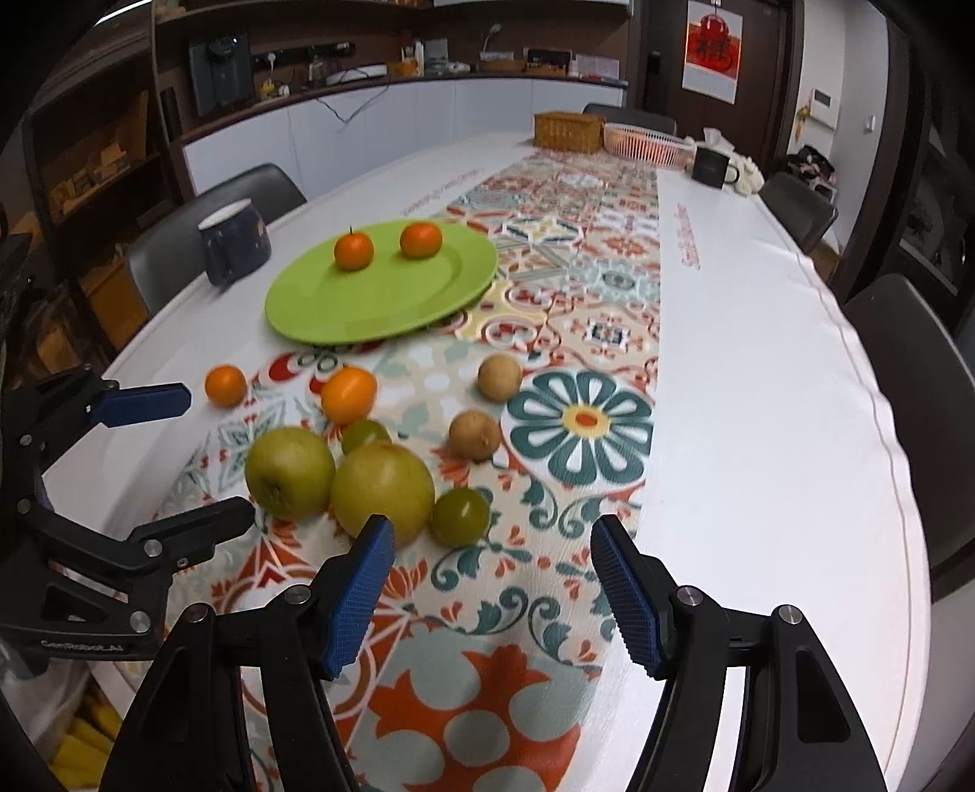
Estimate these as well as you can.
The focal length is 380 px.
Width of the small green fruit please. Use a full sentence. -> From the image, the width of the small green fruit is estimated at 2.7 cm.
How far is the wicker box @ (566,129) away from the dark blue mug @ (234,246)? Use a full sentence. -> The segment joining the wicker box and the dark blue mug @ (234,246) has a length of 80.1 cm.
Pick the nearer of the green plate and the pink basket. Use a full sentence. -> For the green plate versus the pink basket, closer to the camera is the green plate.
